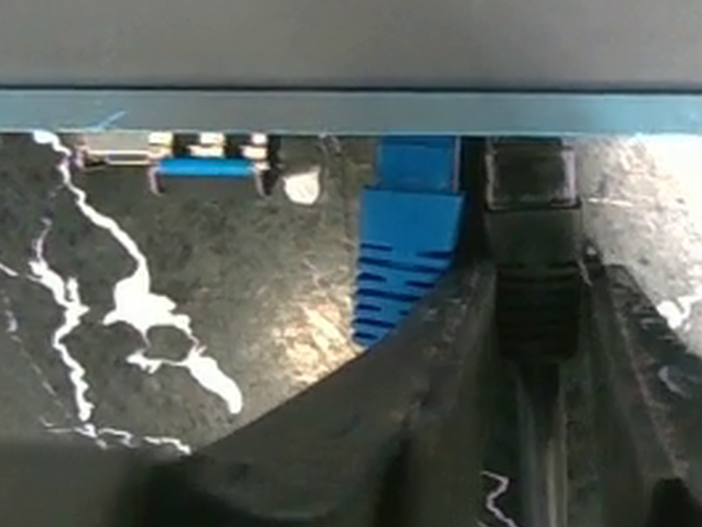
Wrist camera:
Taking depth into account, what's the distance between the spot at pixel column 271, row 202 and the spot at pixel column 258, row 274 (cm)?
1.1 cm
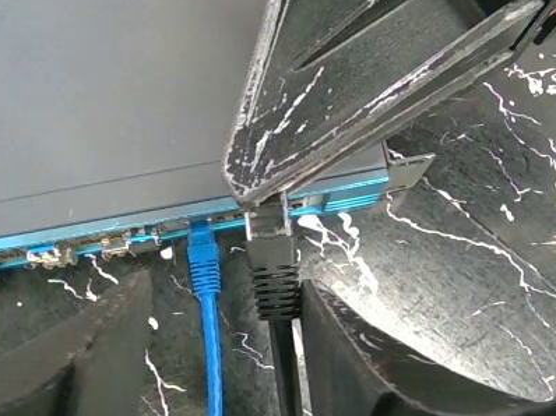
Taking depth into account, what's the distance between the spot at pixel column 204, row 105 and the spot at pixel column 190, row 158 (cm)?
2.5 cm
